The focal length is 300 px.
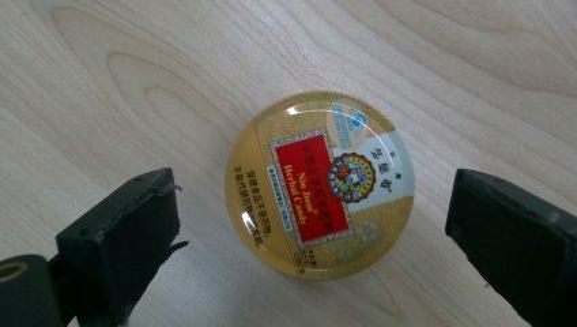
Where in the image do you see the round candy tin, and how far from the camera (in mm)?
[320,184], 106 mm

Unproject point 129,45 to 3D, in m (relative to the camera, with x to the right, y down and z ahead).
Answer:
(-0.067, -0.050, 0.124)

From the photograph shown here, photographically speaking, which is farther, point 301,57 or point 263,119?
point 301,57

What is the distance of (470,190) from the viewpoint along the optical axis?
0.261ft

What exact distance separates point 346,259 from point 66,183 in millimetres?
121

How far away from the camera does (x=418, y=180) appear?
13.1 centimetres

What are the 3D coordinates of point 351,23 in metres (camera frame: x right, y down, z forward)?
(0.027, -0.059, 0.126)

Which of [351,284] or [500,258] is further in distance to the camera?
[351,284]

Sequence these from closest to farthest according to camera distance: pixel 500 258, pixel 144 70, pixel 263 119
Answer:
pixel 500 258 → pixel 263 119 → pixel 144 70

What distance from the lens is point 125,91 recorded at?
12.5cm

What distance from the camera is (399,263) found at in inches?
5.21

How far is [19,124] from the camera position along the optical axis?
0.409 ft

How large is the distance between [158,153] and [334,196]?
0.08 meters

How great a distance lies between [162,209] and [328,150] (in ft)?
0.19

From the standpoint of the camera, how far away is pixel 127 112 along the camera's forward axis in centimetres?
12.6

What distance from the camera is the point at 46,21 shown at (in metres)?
0.12

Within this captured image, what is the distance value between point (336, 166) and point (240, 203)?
3.7cm

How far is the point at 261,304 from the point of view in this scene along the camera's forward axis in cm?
13.2
